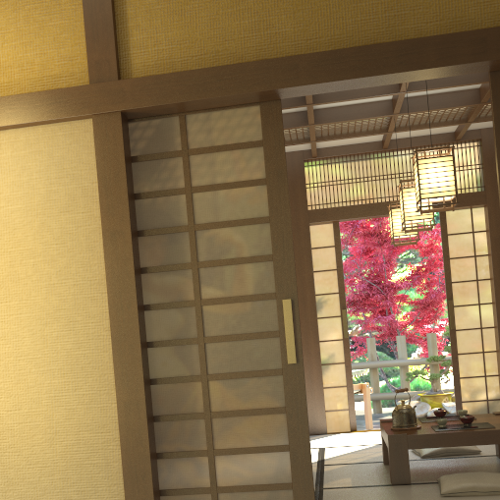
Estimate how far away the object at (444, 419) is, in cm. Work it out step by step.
Edge pixels: (417, 419), (475, 419)
True span ≈ 44.9 cm
Span in pixels = 475 - 417 = 58 px
Focal length ≈ 870 px
Distance from the camera = focal length · true span / span in pixels = 870 · 44.9 / 58 = 673.5 cm
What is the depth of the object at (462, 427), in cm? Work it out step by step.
Edge pixels: (431, 427), (494, 426)
True span ≈ 44.6 cm
Span in pixels = √((494 - 431)² + (427 - 426)²) = 63 px
Distance from the camera = focal length · true span / span in pixels = 870 · 44.6 / 63 = 615.9 cm
